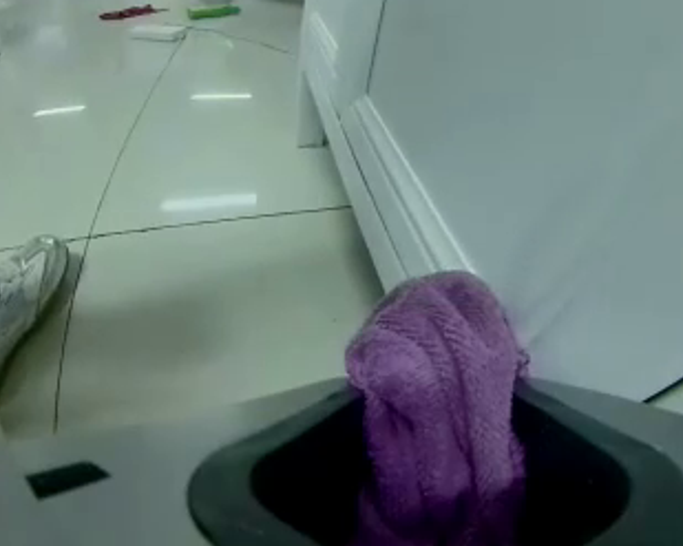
Which lies at a shorter distance from the camera: the spot at 432,357 or the spot at 343,149?
The spot at 432,357
Compare the depth of the spot at 624,372 and the bunched purple cloth near 434,441. Which is farther?
The bunched purple cloth near 434,441
Which one is more in the foreground, the spot at 496,385 or the spot at 580,412?
The spot at 580,412
